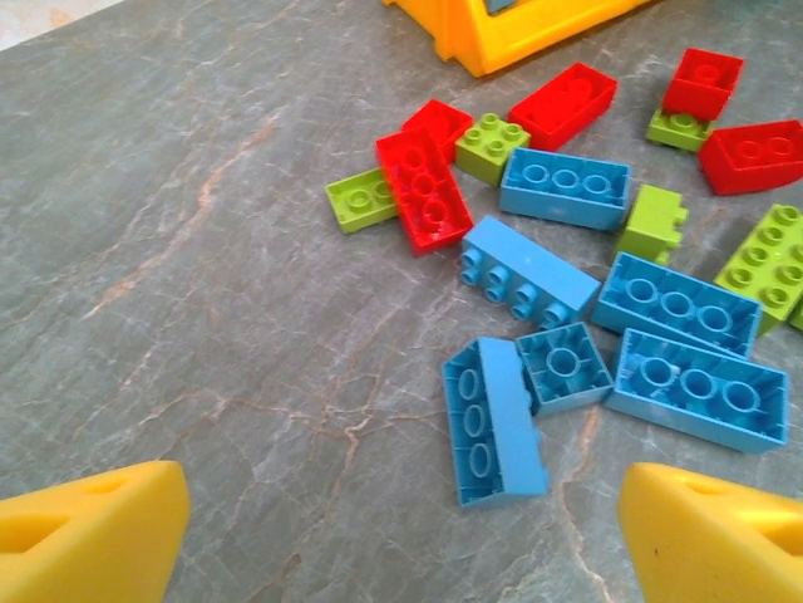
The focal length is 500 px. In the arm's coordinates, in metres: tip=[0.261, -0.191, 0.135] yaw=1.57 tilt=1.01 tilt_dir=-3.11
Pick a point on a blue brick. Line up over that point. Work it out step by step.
Blue brick: pixel (499, 470)
Spot straight below the gripper: (421, 550)
Offset right in the image: about 0.031 m
Offset up in the image: about 0.025 m
Image right, in the arm's axes = (cos(yaw), sin(yaw)) = (cos(1.57), sin(1.57)) = (0.001, 1.000)
Image up, in the arm's axes = (-sin(yaw), cos(yaw)) = (-1.000, 0.001)
Move = offset right * image right + offset up * image up = 0.031 * (0.001, 1.000) + 0.025 * (-1.000, 0.001) = (-0.025, 0.031) m
New position = tip + move = (0.261, -0.191) + (-0.025, 0.031) = (0.236, -0.160) m
Distance to move = sqrt((-0.025)^2 + 0.031^2) = 0.040 m
Lined up before the move (within 0.02 m)? 0.040 >= 0.02, so no
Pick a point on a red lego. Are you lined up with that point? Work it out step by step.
Red lego: pixel (558, 109)
Spot straight below the gripper: (421, 550)
Offset right in the image: about 0.089 m
Offset up in the image: about 0.234 m
Image right, in the arm's axes = (cos(yaw), sin(yaw)) = (cos(1.57), sin(1.57)) = (0.001, 1.000)
Image up, in the arm's axes = (-sin(yaw), cos(yaw)) = (-1.000, 0.001)
Move = offset right * image right + offset up * image up = 0.089 * (0.001, 1.000) + 0.234 * (-1.000, 0.001) = (-0.234, 0.089) m
New position = tip + move = (0.261, -0.191) + (-0.234, 0.089) = (0.027, -0.102) m
Distance to move = sqrt((-0.234)^2 + 0.089^2) = 0.250 m
Lined up (within 0.02 m)? 0.250 >= 0.02, so no
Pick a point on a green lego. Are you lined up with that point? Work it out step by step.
Green lego: pixel (486, 145)
Spot straight below the gripper: (421, 550)
Offset right in the image: about 0.044 m
Offset up in the image: about 0.209 m
Image right, in the arm's axes = (cos(yaw), sin(yaw)) = (cos(1.57), sin(1.57)) = (0.001, 1.000)
Image up, in the arm's axes = (-sin(yaw), cos(yaw)) = (-1.000, 0.001)
Move = offset right * image right + offset up * image up = 0.044 * (0.001, 1.000) + 0.209 * (-1.000, 0.001) = (-0.209, 0.044) m
New position = tip + move = (0.261, -0.191) + (-0.209, 0.044) = (0.052, -0.147) m
Distance to move = sqrt((-0.209)^2 + 0.044^2) = 0.214 m
Lined up (within 0.02 m)? 0.214 >= 0.02, so no
